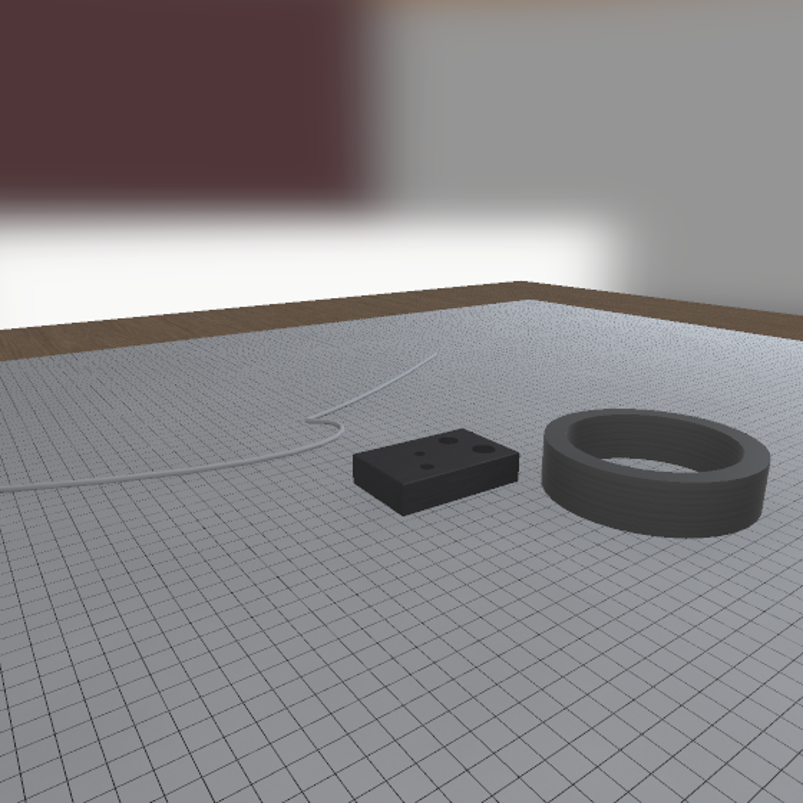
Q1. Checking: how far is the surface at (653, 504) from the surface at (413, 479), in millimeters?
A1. 96 mm.

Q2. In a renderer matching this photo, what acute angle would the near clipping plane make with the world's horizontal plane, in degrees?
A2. 73 degrees.

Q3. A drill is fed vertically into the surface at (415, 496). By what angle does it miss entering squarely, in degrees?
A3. 90 degrees.

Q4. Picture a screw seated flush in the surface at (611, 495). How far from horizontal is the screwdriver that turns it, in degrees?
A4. 0 degrees.

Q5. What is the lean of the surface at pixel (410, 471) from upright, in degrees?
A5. 90 degrees.

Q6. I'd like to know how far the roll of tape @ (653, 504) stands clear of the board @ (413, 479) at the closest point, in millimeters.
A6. 11 mm.

